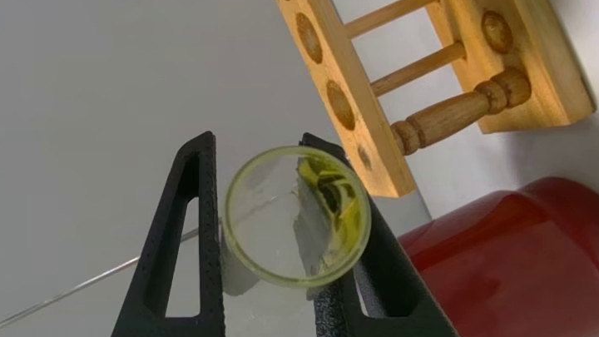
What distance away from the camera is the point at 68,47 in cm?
39.0

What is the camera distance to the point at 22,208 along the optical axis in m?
0.39

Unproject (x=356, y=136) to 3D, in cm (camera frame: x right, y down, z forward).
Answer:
(2.2, -1.3, 22.5)

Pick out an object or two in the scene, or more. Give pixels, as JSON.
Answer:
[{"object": "tube", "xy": [296, 216]}]

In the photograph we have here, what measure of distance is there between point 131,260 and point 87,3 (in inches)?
7.98

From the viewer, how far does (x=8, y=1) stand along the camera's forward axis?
0.38 metres

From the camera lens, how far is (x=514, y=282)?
233 mm

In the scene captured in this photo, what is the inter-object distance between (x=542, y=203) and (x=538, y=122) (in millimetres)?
36

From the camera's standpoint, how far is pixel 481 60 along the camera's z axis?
261 millimetres

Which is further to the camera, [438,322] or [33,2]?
[33,2]

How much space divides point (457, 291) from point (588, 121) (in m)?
0.09

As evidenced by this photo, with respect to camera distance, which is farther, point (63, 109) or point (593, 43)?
point (63, 109)

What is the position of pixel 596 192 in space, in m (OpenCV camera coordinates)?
(0.126, 0.010, 0.255)

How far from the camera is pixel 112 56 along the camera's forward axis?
398 millimetres

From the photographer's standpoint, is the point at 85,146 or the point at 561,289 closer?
the point at 561,289

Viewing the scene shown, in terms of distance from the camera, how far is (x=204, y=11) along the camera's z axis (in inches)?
16.25

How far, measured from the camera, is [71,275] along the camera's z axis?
1.308ft
